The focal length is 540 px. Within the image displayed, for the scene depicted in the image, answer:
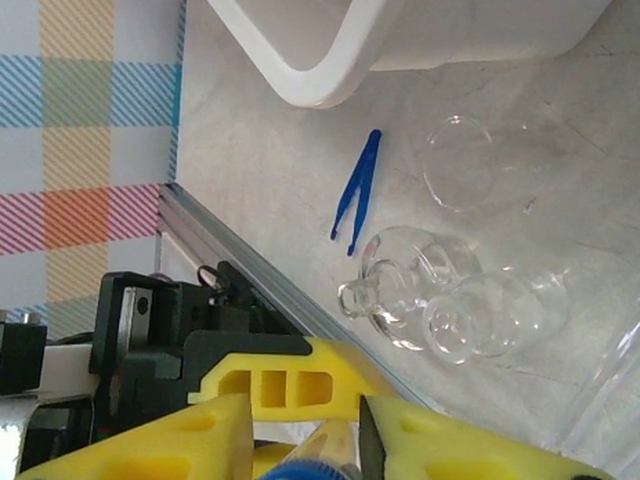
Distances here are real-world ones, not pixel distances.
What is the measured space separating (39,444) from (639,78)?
28.9 cm

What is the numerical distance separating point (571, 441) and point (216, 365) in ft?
0.81

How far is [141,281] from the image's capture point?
189mm

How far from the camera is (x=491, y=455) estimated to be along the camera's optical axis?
71 millimetres

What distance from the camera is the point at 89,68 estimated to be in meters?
0.66

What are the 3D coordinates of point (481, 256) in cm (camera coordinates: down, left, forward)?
(1.0, -10.3, 35.2)

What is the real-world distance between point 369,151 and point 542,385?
0.20 m

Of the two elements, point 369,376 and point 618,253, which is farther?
point 618,253

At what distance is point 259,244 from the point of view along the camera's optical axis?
57.9 centimetres

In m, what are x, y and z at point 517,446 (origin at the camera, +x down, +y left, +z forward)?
(0.027, -0.026, 0.073)

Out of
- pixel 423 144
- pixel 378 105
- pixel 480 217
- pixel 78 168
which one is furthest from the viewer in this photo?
pixel 78 168

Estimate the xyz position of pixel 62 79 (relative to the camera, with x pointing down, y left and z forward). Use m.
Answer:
(-0.199, 0.319, 0.651)

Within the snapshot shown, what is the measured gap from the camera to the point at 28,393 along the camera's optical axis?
4.88 inches

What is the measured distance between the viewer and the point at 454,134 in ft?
1.17

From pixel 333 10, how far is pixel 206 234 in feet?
1.49

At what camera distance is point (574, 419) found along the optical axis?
0.32 m

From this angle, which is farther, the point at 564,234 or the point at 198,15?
the point at 198,15

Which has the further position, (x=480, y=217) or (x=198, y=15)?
(x=198, y=15)

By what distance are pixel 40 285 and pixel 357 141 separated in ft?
1.78

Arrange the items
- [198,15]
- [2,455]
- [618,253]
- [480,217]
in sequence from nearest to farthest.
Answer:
1. [2,455]
2. [618,253]
3. [480,217]
4. [198,15]

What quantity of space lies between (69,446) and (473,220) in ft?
0.92

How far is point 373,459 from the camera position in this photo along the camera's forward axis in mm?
78

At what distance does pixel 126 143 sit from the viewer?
735 millimetres
